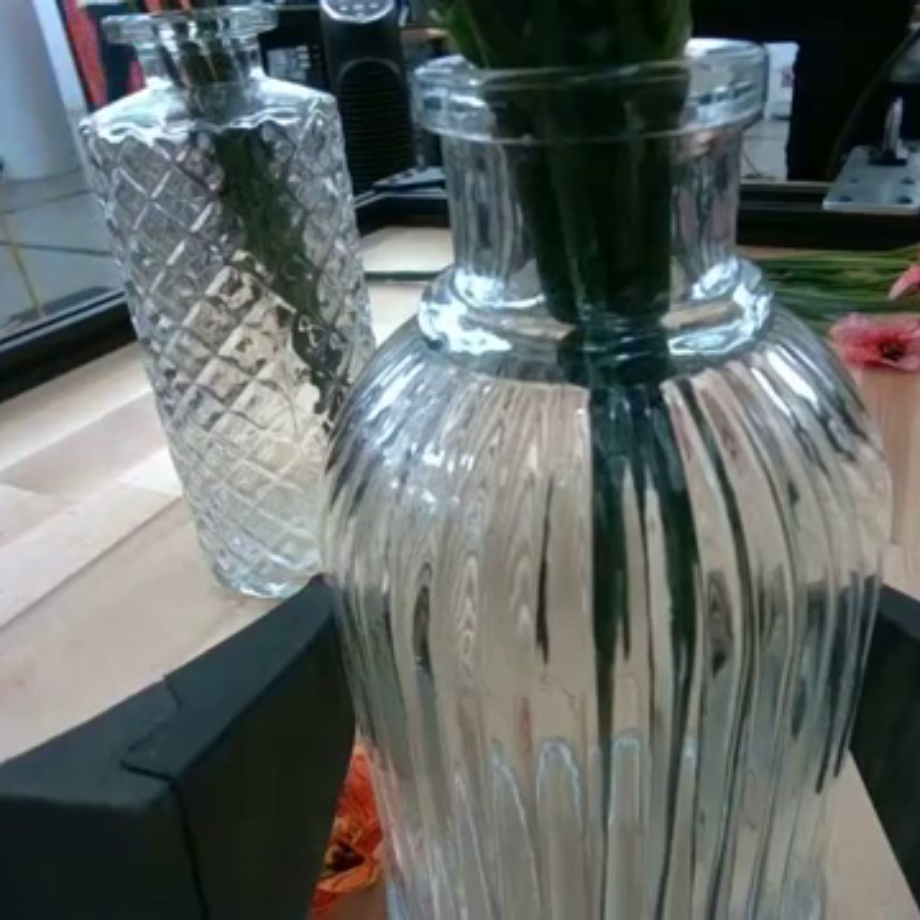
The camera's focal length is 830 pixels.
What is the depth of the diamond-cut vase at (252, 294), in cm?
19.1
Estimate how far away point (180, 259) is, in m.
0.175
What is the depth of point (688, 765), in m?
0.081
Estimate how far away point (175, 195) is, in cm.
16.8
